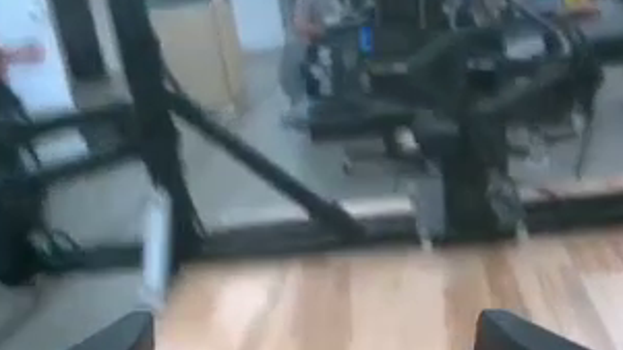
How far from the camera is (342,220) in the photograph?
829 mm

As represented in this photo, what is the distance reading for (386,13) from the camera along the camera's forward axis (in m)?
0.67

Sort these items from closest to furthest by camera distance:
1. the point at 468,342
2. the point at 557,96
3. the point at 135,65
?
the point at 468,342 → the point at 135,65 → the point at 557,96

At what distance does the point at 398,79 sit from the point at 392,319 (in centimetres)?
23.3

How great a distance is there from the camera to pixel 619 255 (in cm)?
71.7

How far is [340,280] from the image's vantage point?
2.495 feet

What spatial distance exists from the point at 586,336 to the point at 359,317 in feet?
0.67

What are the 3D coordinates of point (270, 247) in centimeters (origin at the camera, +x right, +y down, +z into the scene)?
(-5.3, 9.2, 84.6)

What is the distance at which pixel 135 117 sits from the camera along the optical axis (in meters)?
0.81

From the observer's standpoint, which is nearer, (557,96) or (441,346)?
(441,346)

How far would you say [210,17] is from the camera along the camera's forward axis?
4.43 metres

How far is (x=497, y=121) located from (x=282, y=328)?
1.141 feet

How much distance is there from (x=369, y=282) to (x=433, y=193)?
0.16m

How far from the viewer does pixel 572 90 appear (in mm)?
894

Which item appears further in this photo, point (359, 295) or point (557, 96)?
point (557, 96)

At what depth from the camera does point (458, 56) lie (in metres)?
0.65

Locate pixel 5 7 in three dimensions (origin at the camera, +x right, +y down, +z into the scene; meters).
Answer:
(-1.846, -1.010, 3.967)

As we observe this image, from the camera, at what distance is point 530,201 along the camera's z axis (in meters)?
0.83

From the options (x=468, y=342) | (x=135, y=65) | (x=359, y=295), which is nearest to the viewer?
(x=468, y=342)

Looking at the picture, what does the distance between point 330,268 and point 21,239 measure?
1.416ft

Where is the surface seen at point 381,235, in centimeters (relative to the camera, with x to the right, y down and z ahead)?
(8.3, 7.3, 82.1)

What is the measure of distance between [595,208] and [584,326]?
0.24 meters
